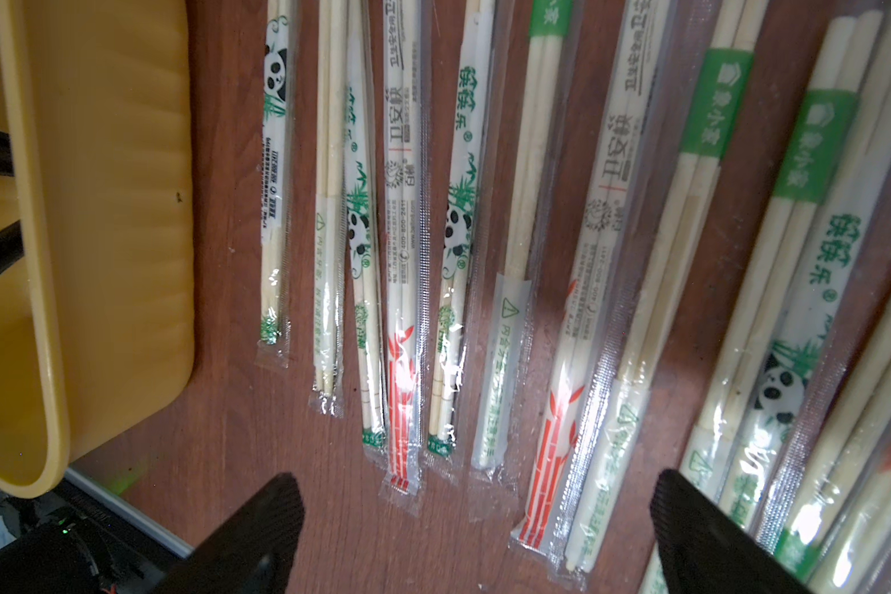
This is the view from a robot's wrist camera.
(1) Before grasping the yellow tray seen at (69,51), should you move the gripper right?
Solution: no
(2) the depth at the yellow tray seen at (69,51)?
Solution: 129 mm
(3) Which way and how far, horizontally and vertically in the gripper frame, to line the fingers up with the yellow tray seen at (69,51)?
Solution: 141 mm left, then 95 mm up
